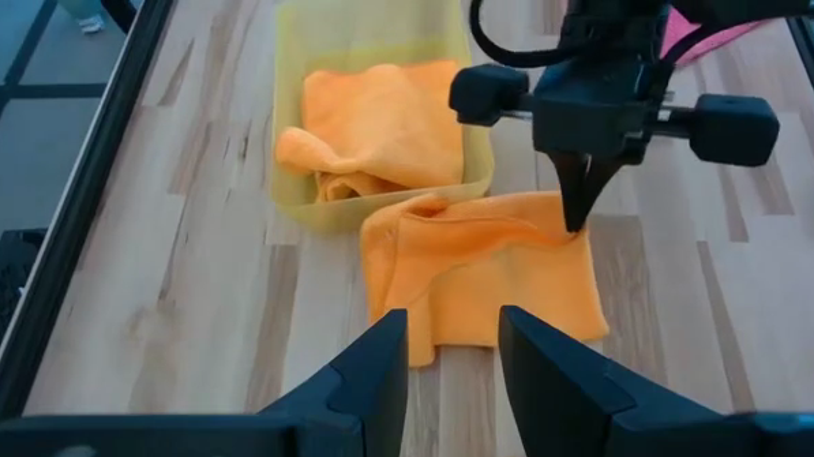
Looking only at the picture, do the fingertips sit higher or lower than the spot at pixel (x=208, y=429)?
The fingertips are higher in the picture.
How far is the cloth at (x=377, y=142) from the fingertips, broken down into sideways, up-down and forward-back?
0.040 metres to the left, 0.013 metres up and 0.291 metres forward, relative to the hand.
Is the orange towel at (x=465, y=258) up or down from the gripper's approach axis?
For pointing at the orange towel at (x=465, y=258), the required vertical shift in gripper coordinates is down.
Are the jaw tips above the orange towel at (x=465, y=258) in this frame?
No.
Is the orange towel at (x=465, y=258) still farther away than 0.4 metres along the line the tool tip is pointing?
No
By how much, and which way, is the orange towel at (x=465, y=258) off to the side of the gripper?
That's 0.033 metres to the right.
